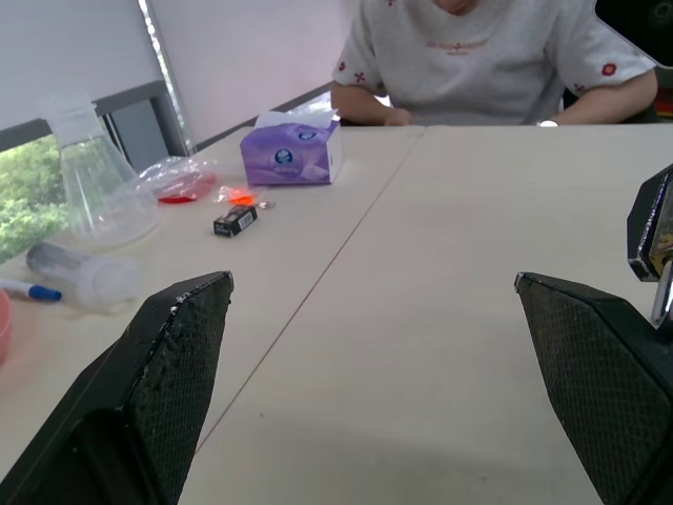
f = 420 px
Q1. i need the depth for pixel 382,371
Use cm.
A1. 26.4

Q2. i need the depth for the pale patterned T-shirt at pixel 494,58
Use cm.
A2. 81.3

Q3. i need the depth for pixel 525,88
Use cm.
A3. 83.8

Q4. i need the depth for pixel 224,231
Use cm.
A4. 44.5

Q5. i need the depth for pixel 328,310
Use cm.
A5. 32.3

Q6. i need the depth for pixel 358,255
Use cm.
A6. 38.6

